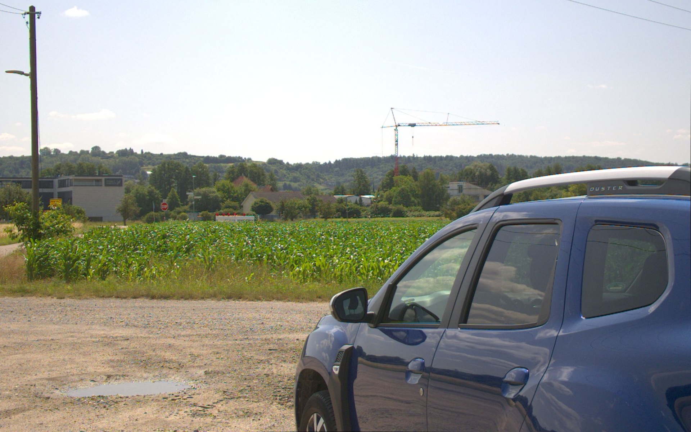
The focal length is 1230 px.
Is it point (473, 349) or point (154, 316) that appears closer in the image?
point (473, 349)

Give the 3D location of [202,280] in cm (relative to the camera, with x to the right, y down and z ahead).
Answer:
(-264, 128, 2310)

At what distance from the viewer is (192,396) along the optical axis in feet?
34.6

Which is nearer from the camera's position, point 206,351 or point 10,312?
point 206,351

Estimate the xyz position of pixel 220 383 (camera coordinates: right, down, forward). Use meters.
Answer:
(-1.13, 1.57, 11.36)

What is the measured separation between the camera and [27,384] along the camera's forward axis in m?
11.4

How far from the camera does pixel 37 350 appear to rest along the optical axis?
45.0ft

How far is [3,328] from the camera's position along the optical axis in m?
16.4

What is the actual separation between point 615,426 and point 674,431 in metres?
0.22

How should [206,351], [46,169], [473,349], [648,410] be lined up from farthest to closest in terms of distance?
[46,169]
[206,351]
[473,349]
[648,410]

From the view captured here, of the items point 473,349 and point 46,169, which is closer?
point 473,349

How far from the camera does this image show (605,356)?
3724 millimetres

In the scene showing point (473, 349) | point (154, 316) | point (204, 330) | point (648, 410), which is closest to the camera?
point (648, 410)

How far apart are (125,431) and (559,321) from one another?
554 centimetres

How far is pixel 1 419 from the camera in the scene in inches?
371

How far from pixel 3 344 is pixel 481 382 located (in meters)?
11.1

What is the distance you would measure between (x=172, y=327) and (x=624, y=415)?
13261 millimetres

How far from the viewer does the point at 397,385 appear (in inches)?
205

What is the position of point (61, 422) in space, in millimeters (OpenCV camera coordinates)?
(-2127, 1581, 9316)

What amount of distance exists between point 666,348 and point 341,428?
108 inches

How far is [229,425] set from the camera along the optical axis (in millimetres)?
9076

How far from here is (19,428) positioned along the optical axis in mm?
9009

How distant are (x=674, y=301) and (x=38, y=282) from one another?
20.6 meters
